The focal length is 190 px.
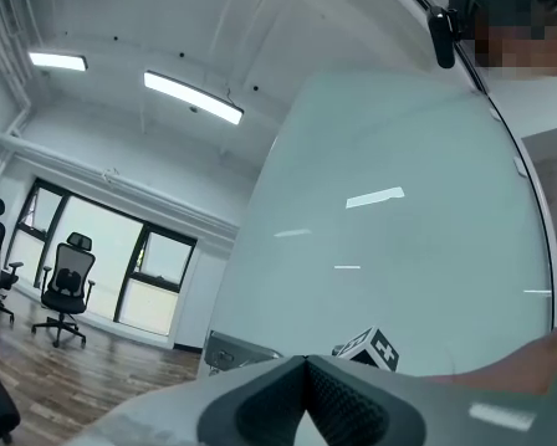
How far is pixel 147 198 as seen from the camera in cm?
225.7

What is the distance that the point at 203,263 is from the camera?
8.515 feet

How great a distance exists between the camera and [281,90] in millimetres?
2047

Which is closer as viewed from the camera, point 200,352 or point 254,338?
point 254,338

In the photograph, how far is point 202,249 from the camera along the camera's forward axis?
264.4cm

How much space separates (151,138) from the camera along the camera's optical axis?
101.07 inches

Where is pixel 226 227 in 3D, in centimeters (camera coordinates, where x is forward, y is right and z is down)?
(265.2, -73.0, 6.0)

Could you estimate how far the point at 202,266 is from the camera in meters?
2.578

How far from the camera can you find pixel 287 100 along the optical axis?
2147 mm

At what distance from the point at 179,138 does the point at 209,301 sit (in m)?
2.526

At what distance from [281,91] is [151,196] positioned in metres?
2.005

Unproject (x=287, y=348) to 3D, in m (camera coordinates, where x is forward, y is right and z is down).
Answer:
(0.320, 0.015, 0.248)

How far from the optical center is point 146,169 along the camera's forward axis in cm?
245.0

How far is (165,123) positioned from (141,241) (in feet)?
5.921

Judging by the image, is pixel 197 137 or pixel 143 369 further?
pixel 197 137

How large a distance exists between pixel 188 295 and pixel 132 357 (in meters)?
1.073

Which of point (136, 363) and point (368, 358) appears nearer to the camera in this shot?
point (368, 358)
